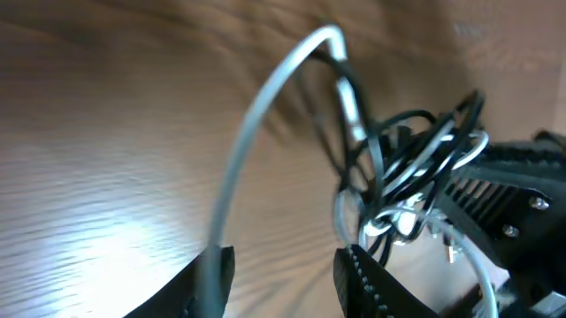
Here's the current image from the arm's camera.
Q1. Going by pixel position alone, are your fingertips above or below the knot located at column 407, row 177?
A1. below

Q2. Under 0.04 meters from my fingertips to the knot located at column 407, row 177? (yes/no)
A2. no

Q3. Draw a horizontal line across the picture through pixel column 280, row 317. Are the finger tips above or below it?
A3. above

